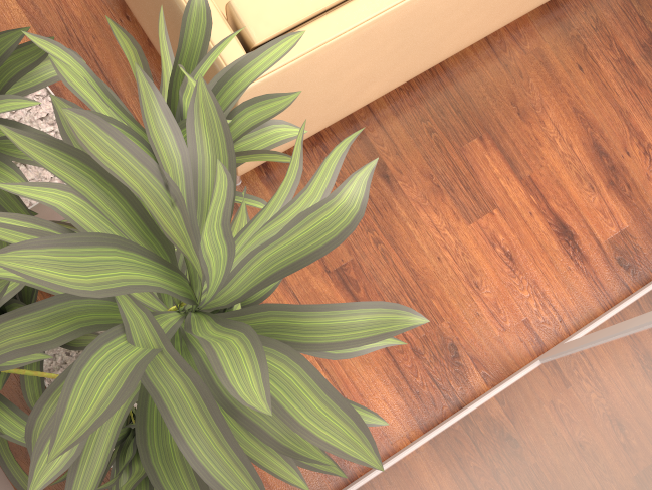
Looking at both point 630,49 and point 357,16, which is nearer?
point 357,16

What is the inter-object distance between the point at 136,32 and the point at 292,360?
7.60ft

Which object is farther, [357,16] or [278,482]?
[278,482]

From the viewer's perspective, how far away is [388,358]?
2.88 meters

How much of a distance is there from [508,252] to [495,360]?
1.24ft

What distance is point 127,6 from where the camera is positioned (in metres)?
3.09

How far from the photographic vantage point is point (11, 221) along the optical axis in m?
1.17

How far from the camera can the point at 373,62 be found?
8.39 ft

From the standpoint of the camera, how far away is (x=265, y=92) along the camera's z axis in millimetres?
2280

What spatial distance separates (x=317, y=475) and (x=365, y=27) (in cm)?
136

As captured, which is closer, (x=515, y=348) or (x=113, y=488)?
(x=113, y=488)

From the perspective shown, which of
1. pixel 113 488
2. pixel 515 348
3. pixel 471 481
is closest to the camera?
pixel 471 481

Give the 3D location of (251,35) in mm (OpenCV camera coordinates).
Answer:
(-175, -497, 2217)

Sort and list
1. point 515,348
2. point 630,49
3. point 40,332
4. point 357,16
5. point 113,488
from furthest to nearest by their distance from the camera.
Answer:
1. point 630,49
2. point 515,348
3. point 357,16
4. point 113,488
5. point 40,332

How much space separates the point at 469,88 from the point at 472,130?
0.50ft

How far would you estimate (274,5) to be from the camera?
2.23m

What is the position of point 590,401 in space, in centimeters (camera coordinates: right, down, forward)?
(48, 28, 156)

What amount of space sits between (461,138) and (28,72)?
1.59 meters

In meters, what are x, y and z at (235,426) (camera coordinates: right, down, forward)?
(-0.11, 0.22, 1.09)

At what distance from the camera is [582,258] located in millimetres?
3031

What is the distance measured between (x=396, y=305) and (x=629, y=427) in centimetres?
39

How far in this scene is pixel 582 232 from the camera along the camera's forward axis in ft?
10.0

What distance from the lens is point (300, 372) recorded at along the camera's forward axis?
97 centimetres
